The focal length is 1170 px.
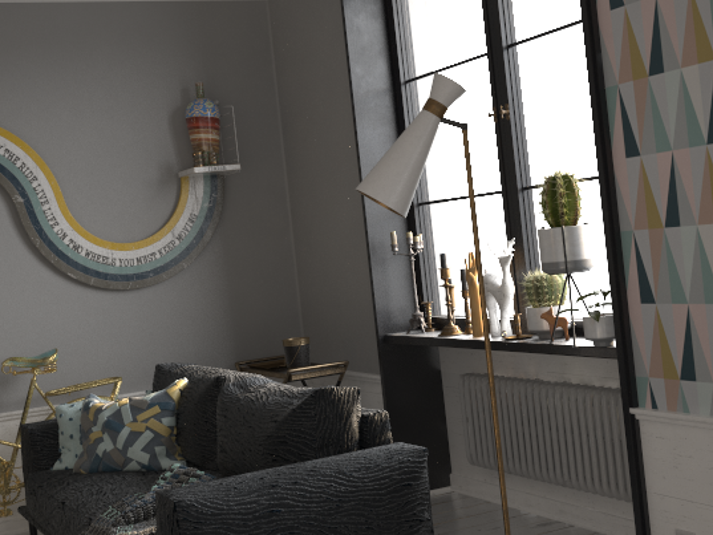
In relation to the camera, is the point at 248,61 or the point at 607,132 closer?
the point at 607,132

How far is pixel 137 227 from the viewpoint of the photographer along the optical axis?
6.08 m

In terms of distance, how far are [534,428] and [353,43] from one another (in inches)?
78.9

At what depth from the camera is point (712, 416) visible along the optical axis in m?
3.70

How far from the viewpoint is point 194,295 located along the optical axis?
6212 millimetres

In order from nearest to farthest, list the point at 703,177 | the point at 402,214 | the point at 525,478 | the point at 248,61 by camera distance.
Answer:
the point at 402,214
the point at 703,177
the point at 525,478
the point at 248,61

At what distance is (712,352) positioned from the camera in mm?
3666

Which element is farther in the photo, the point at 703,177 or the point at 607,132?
the point at 607,132

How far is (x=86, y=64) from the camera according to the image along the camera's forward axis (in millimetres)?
5984

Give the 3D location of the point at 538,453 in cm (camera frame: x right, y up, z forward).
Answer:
(75, -77, 491)

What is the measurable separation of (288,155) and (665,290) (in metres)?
3.00

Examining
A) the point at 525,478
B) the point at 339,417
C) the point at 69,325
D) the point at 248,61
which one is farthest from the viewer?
the point at 248,61

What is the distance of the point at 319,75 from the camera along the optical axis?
5952 millimetres

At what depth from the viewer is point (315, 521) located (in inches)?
138

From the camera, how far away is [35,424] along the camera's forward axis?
5.32 metres

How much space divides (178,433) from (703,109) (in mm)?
2470

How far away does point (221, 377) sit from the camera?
4629mm

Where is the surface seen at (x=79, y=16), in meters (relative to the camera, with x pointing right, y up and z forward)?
(-1.42, 1.29, 5.97)

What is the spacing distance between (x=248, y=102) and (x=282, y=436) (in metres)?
2.89

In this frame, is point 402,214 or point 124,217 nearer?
point 402,214

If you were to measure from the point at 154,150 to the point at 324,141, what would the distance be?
2.99 feet

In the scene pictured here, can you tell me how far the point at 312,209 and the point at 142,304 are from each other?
1019 millimetres

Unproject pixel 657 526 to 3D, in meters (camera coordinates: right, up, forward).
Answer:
(1.01, -0.87, 3.98)
